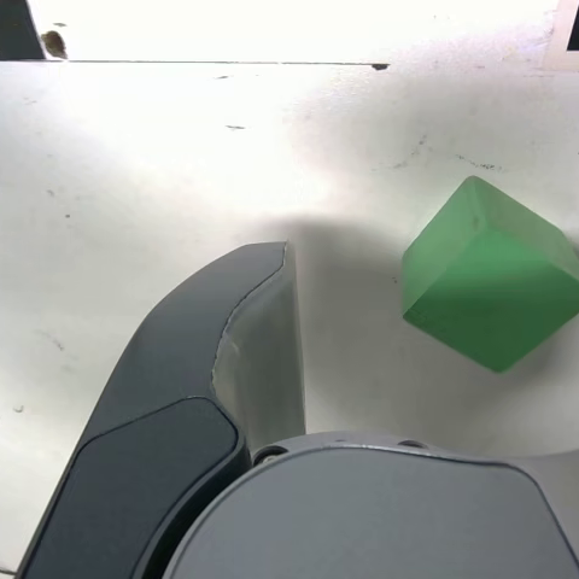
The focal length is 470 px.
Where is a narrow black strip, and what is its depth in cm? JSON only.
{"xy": [9, 24], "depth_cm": 16.0}
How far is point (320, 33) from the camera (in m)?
0.14
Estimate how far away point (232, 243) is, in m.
0.19
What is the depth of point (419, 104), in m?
0.15
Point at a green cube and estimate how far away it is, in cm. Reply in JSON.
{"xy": [493, 278], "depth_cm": 13.3}
